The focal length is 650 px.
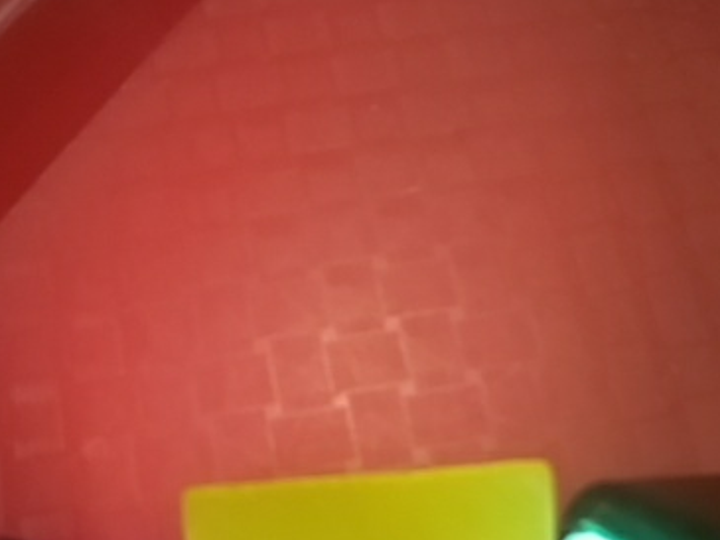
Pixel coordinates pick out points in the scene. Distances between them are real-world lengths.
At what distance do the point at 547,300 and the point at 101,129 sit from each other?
0.226ft

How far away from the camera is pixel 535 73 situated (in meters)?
0.104

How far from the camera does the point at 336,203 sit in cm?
9.5

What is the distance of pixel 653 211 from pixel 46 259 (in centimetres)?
8.8

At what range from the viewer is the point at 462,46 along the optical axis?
0.104 meters

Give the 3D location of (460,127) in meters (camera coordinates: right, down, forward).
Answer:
(0.015, -0.021, 0.100)

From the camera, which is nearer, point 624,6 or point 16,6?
point 16,6

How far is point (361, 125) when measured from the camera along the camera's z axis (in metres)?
0.099

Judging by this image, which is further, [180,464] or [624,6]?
[624,6]

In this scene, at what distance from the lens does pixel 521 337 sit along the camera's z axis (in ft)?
0.299

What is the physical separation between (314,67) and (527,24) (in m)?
0.034

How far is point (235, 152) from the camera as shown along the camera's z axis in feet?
0.315

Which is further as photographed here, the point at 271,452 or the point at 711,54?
the point at 711,54

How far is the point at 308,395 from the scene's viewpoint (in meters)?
0.087

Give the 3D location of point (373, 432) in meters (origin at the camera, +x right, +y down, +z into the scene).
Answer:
(0.002, 0.022, 0.086)

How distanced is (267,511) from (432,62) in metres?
0.071

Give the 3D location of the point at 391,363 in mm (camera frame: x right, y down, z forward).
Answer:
(4, 13, 89)

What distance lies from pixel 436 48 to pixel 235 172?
3.7 centimetres

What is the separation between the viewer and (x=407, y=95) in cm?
10.1

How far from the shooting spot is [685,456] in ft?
0.288

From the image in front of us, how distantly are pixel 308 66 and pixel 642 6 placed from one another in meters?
0.055
